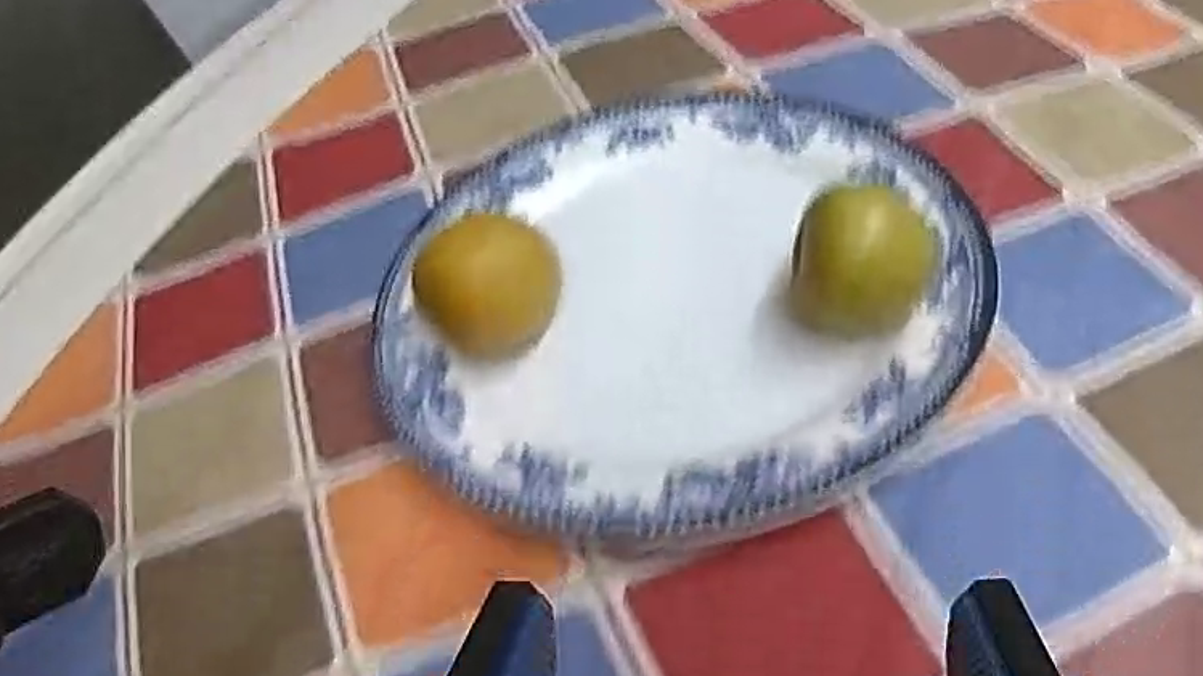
Could you work out the distance between the plate at 668,402 and the green-yellow fruit at 481,272? 2.9 inches
How far should the jaws open to grab the green-yellow fruit at 481,272? 1.8 inches
What's the camera depth reading for the green-yellow fruit at 481,272? 12.3 inches
